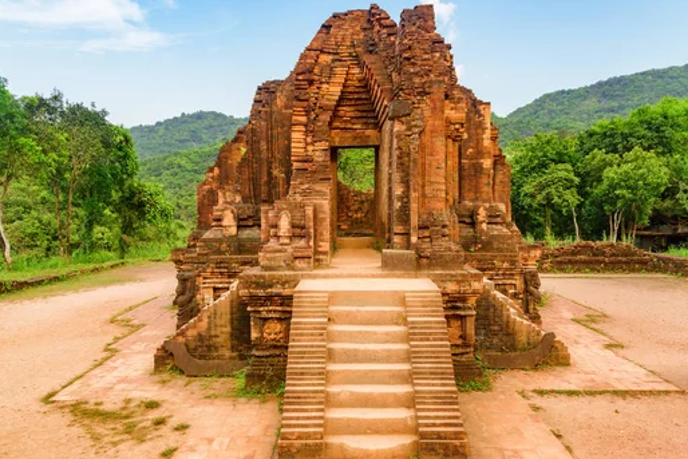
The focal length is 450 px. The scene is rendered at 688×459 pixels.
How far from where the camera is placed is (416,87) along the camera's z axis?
7.57 m

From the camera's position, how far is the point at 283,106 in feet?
31.4

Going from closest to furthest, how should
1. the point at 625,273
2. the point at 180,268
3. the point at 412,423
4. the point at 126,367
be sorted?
1. the point at 412,423
2. the point at 126,367
3. the point at 180,268
4. the point at 625,273

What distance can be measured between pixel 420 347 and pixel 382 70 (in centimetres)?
560

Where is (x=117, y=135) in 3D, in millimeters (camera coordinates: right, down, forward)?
(-11797, -4873, 23495)

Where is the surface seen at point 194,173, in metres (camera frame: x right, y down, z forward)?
(-17.65, -6.65, 53.28)

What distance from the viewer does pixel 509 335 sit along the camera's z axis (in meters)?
7.25

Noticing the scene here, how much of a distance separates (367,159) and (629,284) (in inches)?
752

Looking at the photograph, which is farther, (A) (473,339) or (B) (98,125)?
(B) (98,125)

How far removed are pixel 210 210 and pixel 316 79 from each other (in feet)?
13.8

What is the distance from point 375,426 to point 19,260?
22.5 metres

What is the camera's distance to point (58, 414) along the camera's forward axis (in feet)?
19.3

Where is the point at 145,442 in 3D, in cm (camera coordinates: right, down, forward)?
(-224, 240, 505)

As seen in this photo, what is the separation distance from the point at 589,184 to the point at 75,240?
106 feet

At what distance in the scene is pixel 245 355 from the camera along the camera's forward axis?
6.95 meters

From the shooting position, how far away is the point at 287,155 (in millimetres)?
9600

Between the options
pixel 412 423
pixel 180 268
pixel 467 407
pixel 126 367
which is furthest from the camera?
pixel 180 268

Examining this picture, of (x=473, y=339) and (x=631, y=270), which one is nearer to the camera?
(x=473, y=339)

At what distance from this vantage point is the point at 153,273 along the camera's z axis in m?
20.7

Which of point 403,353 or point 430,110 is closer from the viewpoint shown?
point 403,353

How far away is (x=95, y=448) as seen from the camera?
497 centimetres

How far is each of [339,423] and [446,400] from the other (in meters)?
1.14

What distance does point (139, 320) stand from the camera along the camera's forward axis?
1110 cm
